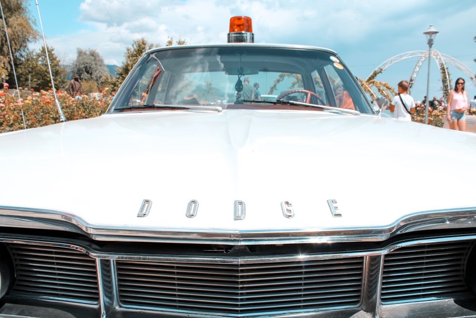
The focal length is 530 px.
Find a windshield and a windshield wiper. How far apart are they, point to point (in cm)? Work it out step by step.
Windshield: pixel (240, 79), depth ≈ 276.1 cm
Windshield wiper: pixel (306, 106), depth ≈ 267.5 cm
Offset in the image plane ≈ 36.6 cm
Depth offset = 276.1 - 267.5 = 8.6 cm
Total distance = sqrt(offset in the image plane^2 + depth offset^2) = sqrt(36.6^2 + 8.6^2) = 37.6 cm
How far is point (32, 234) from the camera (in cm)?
210.7
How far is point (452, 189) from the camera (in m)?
2.091
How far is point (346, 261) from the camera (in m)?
2.086
